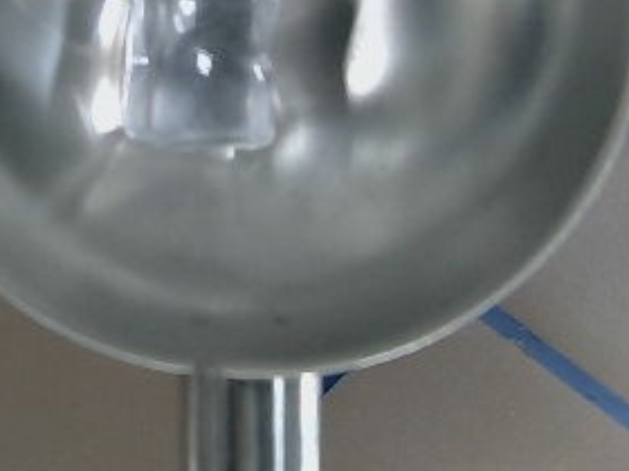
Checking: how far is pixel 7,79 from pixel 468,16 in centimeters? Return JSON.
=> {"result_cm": 6.3}
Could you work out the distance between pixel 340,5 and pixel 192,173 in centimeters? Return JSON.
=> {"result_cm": 3.1}
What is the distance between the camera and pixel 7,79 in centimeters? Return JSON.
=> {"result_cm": 13.3}
